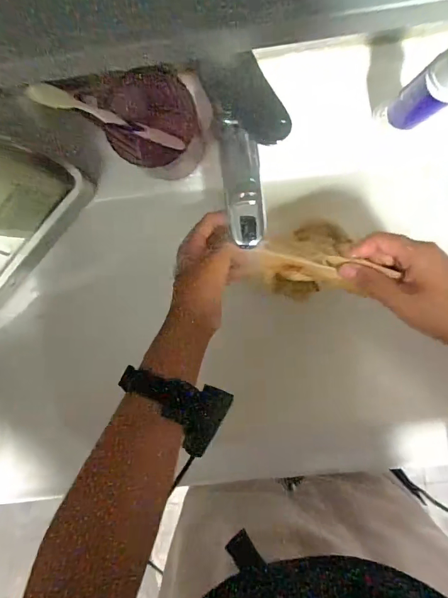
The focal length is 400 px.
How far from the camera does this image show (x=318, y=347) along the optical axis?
58.7 cm

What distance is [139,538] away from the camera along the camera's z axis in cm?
32.9

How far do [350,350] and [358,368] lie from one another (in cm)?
2.7

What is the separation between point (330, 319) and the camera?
1.884 ft

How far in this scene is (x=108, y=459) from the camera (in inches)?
13.21

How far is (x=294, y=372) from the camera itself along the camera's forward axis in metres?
0.602

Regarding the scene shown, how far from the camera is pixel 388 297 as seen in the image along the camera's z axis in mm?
366

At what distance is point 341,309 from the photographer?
22.19 inches

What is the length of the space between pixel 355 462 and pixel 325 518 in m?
0.105

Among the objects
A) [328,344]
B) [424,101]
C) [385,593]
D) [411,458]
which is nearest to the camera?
[424,101]

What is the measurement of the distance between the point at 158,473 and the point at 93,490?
0.193 ft

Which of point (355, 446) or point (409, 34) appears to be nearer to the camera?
point (409, 34)

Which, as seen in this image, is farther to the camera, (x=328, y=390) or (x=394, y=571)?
(x=328, y=390)

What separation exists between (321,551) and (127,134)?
479 millimetres

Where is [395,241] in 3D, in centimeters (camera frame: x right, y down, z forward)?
(16.0, -5.4, 37.2)

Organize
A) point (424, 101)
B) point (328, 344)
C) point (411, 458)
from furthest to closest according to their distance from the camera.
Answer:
point (328, 344)
point (411, 458)
point (424, 101)

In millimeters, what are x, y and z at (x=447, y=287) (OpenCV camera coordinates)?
(195, -10, 347)

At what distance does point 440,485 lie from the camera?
48.6 cm

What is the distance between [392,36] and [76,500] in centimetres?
53.0

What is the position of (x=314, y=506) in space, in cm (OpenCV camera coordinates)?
(11.5, 26.2, 50.2)

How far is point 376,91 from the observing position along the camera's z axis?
1.474 ft

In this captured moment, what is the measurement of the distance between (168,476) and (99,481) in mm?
64

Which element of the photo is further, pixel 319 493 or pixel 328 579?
pixel 319 493
